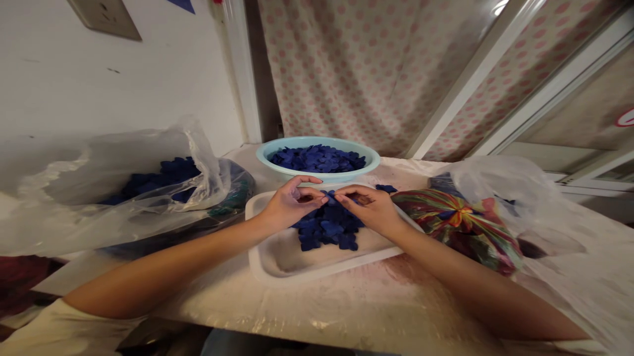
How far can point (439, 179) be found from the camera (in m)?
0.44

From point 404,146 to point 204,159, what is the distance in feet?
2.88

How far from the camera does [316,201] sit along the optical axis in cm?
23.4

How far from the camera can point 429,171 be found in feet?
2.04

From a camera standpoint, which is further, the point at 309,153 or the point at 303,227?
the point at 309,153

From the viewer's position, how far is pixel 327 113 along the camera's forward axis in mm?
722

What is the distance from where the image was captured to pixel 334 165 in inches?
16.42

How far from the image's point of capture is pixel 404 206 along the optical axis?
32.1cm

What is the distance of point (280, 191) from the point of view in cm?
22.3

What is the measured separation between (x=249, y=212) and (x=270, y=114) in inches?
29.51

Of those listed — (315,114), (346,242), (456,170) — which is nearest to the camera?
(346,242)

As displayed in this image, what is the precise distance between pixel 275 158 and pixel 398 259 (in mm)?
414

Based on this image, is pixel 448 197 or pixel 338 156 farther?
pixel 338 156

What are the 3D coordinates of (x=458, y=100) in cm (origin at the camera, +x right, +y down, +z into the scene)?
(52.6, -37.0, 55.3)

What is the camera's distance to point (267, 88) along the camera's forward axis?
692mm

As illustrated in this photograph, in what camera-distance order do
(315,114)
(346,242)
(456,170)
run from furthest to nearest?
(315,114) → (456,170) → (346,242)

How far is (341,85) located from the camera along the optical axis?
0.66 metres

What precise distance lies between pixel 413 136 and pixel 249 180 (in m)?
0.82

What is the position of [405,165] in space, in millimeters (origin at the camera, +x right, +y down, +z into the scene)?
(405, -75, 665)

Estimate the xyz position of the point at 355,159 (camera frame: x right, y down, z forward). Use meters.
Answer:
(0.149, -0.085, 0.521)

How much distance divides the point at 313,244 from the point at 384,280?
0.13 m

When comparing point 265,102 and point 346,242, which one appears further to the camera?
point 265,102

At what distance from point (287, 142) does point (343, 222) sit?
359 millimetres
